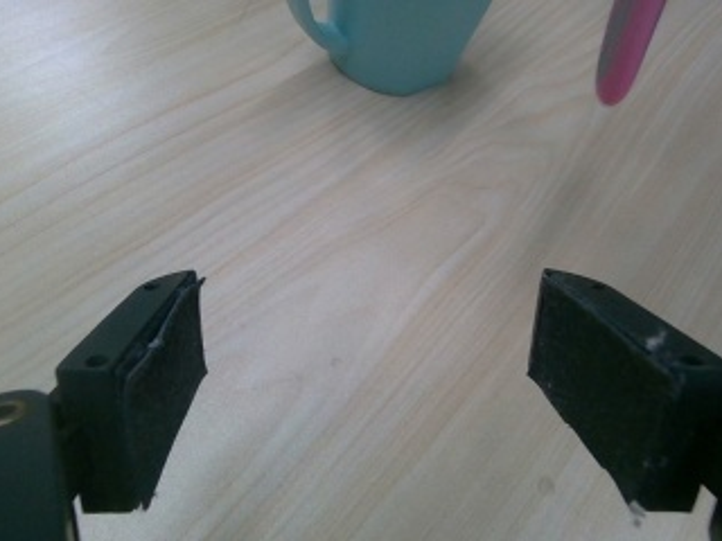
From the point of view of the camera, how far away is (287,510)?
0.155 metres

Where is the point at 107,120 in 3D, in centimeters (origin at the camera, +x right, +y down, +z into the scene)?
(-11.6, -6.8, 21.3)

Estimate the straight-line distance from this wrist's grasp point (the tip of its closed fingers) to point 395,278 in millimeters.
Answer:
93

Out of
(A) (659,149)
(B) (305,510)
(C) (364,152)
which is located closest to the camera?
(B) (305,510)

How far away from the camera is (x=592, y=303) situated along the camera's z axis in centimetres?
8.8

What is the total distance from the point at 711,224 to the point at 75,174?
1.002ft

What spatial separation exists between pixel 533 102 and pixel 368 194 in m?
0.124

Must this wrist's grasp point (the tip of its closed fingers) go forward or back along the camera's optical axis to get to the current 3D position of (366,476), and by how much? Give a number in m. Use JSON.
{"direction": "forward", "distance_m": 0.051}

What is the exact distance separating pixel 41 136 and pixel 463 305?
0.196 m

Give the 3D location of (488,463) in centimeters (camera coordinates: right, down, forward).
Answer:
(4.5, 6.8, 17.7)

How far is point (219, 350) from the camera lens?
0.573 ft

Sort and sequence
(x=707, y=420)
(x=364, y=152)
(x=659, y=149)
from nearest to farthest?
(x=707, y=420)
(x=364, y=152)
(x=659, y=149)

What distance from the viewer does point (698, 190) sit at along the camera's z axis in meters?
0.274

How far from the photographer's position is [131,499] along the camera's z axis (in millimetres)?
63

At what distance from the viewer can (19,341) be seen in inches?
6.31

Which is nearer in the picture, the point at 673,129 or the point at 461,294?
the point at 461,294

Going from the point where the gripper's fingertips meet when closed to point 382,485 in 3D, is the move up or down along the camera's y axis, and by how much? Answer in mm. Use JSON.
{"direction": "down", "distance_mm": 65}

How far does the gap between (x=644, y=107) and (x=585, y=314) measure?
0.269m

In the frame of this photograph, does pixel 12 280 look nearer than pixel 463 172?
Yes

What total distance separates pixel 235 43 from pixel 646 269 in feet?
0.762

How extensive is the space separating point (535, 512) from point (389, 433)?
2.20 inches

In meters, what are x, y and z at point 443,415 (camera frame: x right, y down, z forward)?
(0.030, 0.053, 0.182)

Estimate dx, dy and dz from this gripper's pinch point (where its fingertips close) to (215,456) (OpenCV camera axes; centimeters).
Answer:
(-4.8, 5.4, 4.4)

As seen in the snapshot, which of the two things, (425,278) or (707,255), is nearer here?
(425,278)

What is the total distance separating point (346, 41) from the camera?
0.236 meters

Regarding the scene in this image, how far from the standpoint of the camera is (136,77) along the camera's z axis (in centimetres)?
22.9

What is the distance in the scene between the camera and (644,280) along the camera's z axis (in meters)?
0.234
